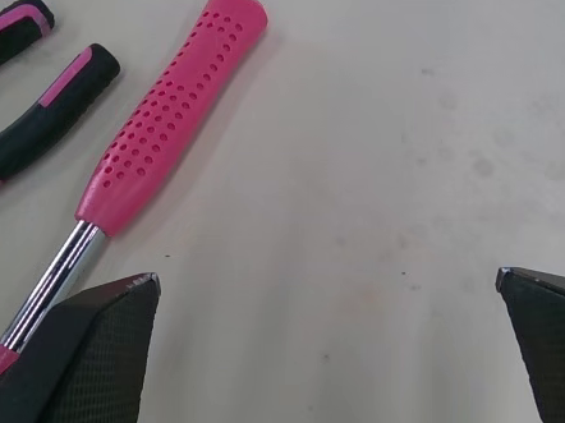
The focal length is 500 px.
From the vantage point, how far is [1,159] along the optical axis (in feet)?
0.559

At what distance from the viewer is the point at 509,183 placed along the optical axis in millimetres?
177

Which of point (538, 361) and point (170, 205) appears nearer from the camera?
point (538, 361)

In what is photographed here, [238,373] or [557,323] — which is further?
[238,373]

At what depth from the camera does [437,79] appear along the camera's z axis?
0.193 m

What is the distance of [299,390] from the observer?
0.150m

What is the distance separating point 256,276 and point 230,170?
0.040 meters

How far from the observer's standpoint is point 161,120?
0.174 m

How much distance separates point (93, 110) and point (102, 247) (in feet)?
0.180

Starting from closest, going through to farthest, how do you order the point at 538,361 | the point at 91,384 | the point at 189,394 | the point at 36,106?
the point at 91,384 < the point at 538,361 < the point at 189,394 < the point at 36,106

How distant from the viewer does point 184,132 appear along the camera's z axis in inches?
6.88

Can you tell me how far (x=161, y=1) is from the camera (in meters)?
0.207

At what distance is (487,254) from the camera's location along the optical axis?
0.167 metres

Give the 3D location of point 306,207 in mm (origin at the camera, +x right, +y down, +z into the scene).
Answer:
(8, -1, 173)

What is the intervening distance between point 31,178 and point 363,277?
12.1 cm

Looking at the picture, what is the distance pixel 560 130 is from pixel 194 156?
0.133m

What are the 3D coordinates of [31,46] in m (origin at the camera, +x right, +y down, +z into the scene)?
(-0.099, -0.065, 0.200)

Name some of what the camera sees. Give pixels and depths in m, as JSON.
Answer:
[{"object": "hammer", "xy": [145, 127], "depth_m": 0.172}]
